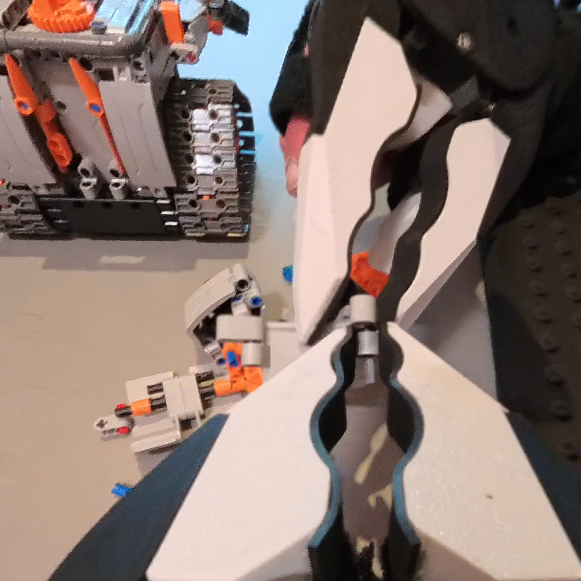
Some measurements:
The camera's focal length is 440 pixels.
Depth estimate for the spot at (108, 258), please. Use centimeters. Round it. 32 cm
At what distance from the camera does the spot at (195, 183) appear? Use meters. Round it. 0.30 m
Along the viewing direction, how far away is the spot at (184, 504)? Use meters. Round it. 0.07 m
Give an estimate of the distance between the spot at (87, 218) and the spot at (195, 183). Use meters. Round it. 0.07 m
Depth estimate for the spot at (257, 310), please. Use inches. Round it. 10 in
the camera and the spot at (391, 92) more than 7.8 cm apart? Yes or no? yes
